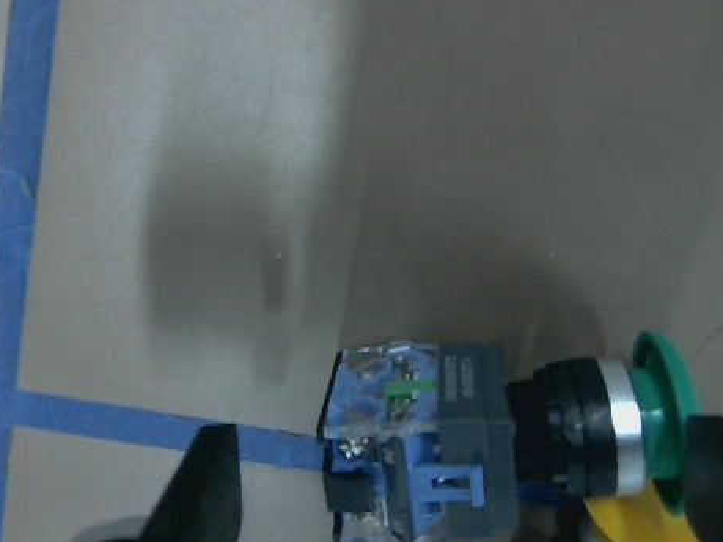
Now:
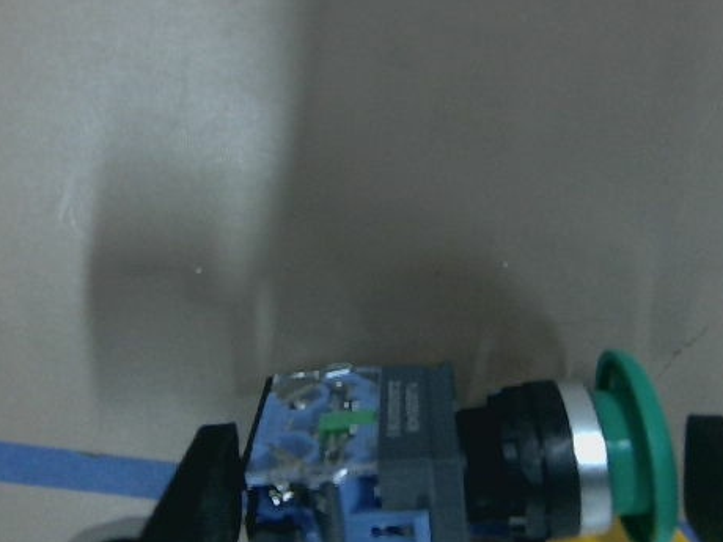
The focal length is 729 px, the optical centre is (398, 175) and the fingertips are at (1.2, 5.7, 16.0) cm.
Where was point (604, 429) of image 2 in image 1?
[639, 400]
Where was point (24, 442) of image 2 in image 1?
[126, 404]
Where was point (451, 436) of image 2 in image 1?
[502, 403]
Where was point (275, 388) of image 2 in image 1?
[345, 361]
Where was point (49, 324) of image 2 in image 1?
[151, 300]
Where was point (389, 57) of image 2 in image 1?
[446, 67]
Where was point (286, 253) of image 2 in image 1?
[354, 242]
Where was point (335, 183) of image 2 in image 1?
[397, 179]
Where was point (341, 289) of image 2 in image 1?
[402, 275]
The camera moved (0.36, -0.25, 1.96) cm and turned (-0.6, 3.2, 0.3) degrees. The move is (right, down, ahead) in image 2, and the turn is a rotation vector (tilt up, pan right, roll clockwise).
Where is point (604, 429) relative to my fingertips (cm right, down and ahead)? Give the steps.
Same point in image 1: (639, 400)
Lens distortion: small
With the camera's turn undone = (639, 400) rotated by (0.6, -3.2, -0.3) degrees = (595, 387)
Shift in y = 387 - 429 = -42 px
Pixels from centre = 387 - 175 = 212 px
Depth = (focal length * move down - pixels from centre * move ahead) / shift = (729 * (-0.25) - 212 * 1.96) / (-42) = (-182.25 - 415.52) / (-42) = -597.77 / (-42) = 14.2 cm
Right of the camera = (x - centre x) * depth / focal length = (604 - 398) * 14.2 / 729 = 4.0 cm
Down from the camera = (y - centre y) * depth / focal length = (429 - 175) * 14.2 / 729 = 4.9 cm
Offset = (right, down, depth) - fingertips = (4.0, 4.9, 14.2) - (1.2, 5.7, 16.0) = (2.8, -0.8, -1.8) cm
Between the fingers? maybe
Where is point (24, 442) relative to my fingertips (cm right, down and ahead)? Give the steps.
Same point in image 1: (126, 404)
Lens distortion: small
With the camera's turn undone = (126, 404) rotated by (0.6, -3.2, -0.3) degrees = (81, 402)
Shift in x = 81 - 24 = 57 px
Pixels from centre = 81 - 398 = -317 px
Depth = (focal length * move right - pixels from centre * move ahead) / shift = (729 * 0.36 - (-317) * 1.96) / 57 = (262.44 - (-621.32)) / 57 = 883.76 / 57 = 15.5 cm
Right of the camera = (x - centre x) * depth / focal length = (24 - 398) * 15.5 / 729 = -8.0 cm
Down from the camera = (y - centre y) * depth / focal length = (442 - 175) * 15.5 / 729 = 5.7 cm
Offset = (right, down, depth) - fingertips = (-8.0, 5.7, 15.5) - (1.2, 5.7, 16.0) = (-9.2, 0.0, -0.5) cm
Between the fingers? no
